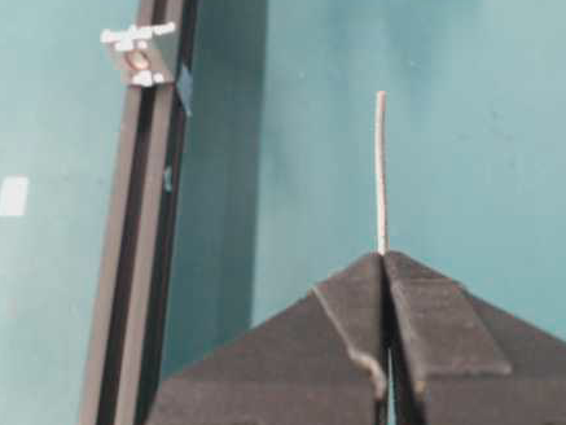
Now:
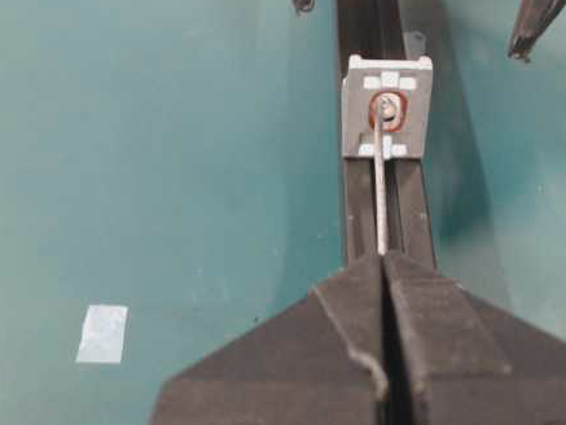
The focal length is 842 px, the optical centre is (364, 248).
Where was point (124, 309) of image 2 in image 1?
[26, 179]
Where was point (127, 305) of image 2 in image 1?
[27, 176]
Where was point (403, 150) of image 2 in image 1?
[161, 78]
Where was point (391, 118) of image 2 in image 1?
[143, 63]
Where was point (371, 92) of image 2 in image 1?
[121, 52]
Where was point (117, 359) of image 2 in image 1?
[20, 213]
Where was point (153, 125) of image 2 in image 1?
[49, 46]
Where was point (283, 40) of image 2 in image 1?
out of view
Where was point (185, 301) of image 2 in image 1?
[60, 174]
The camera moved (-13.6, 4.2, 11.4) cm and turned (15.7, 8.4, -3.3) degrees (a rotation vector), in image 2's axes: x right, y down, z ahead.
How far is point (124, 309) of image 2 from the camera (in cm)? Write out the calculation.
Same point in image 1: (26, 179)
Lens distortion: small
With the camera's turn undone = (26, 179) rotated by (-15.7, -8.4, 3.3) degrees = (-135, 391)
Disparity in x = -135 − 124 = -259 px
Pixels from centre = -135 − 364 = -499 px
Depth = (focal length × move right − pixels from centre × move ahead) ÷ disparity = (842 × (-13.6) − (-499) × 11.4) ÷ (-259) = (-11451.2 − (-5688.6)) ÷ (-259) = -5762.6 ÷ (-259) = 22.2 cm
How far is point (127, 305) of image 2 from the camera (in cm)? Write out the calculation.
Same point in image 1: (27, 176)
Lens distortion: small
With the camera's turn undone = (27, 176) rotated by (-15.7, -8.4, 3.3) degrees = (-134, 387)
Disparity in x = -134 − 127 = -261 px
Pixels from centre = -134 − 364 = -498 px
Depth = (focal length × move right − pixels from centre × move ahead) ÷ disparity = (842 × (-13.6) − (-498) × 11.4) ÷ (-261) = (-11451.2 − (-5677.2)) ÷ (-261) = -5774 ÷ (-261) = 22.1 cm
